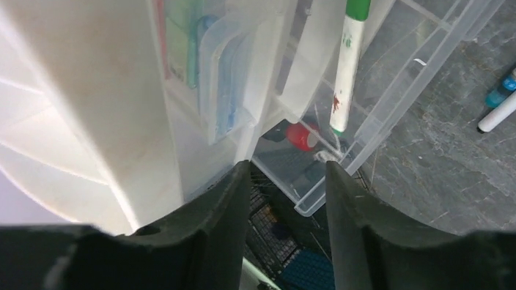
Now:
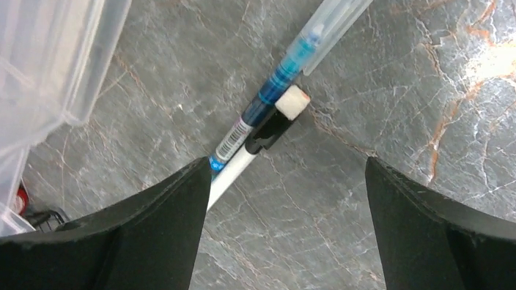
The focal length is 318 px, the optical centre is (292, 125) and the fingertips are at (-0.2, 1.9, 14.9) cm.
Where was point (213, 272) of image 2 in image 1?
[483, 190]
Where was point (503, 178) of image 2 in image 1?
out of view
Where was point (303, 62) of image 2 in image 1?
out of view
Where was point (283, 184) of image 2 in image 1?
out of view
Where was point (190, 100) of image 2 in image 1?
[486, 32]
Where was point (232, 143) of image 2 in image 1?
out of view
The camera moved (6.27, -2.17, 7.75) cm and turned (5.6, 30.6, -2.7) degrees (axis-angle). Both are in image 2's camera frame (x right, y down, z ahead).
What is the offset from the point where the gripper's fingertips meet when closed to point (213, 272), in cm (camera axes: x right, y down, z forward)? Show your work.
Match in image 1: (483, 190)
Lens distortion: small
Corrected for the turn = (483, 190) rotated by (-5.6, -30.6, 2.7) degrees = (293, 216)
Disparity in x = 293 - 213 = 80 px
Pixels from centre = 293 - 292 = 1 px
Depth = (focal length * move right - pixels from centre * move ahead) / disparity = (318 * 6.27 - 1 * 7.75) / 80 = (1993.86 - 7.75) / 80 = 1986.11 / 80 = 24.8 cm
Right of the camera = (x - centre x) * depth / focal length = (213 - 292) * 24.8 / 318 = -6.2 cm
Down from the camera = (y - centre y) * depth / focal length = (272 - 125) * 24.8 / 318 = 11.5 cm
Offset = (right, down, depth) - fingertips = (-6.2, 11.5, 24.8) - (-0.2, 1.9, 14.9) = (-6.0, 9.6, 9.9) cm
Would the fingertips close on that exact spot? no
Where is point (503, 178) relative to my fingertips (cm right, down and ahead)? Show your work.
Match in image 1: out of view, so can't triangulate
Depth by eye ~ 14.0 cm
Right of the camera = (x - centre x) * depth / focal length = (503 - 292) * 14.0 / 318 = 9.3 cm
Down from the camera = (y - centre y) * depth / focal length = (178 - 125) * 14.0 / 318 = 2.3 cm
Offset = (right, down, depth) - fingertips = (9.3, 2.3, 14.0) - (-0.2, 1.9, 14.9) = (9.5, 0.4, -0.9) cm
Would the fingertips close on that exact spot? no
